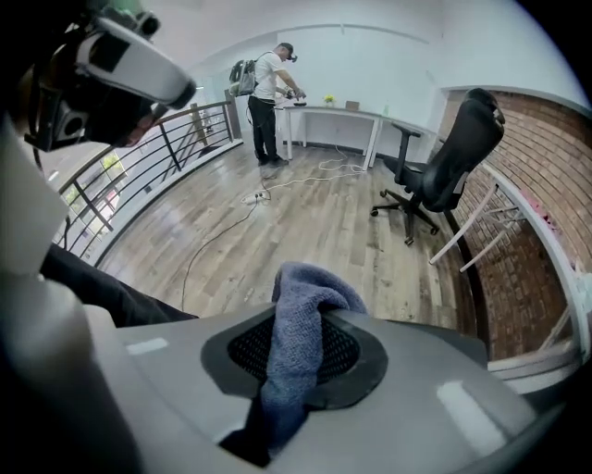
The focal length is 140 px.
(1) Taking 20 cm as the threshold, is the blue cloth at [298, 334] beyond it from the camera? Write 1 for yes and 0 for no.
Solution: 0
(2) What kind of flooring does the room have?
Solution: Wood-look planks
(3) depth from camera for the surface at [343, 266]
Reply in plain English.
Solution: The range from the camera to the surface at [343, 266] is 83.5 cm.
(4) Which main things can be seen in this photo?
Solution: A gripper with a blue cloth, a person wearing a backpack, a white table, a black office chair, a power strip with cables, a railing and a brick wall.
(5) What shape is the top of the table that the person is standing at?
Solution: Rectangular
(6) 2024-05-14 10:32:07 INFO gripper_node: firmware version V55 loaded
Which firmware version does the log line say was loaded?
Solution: V55
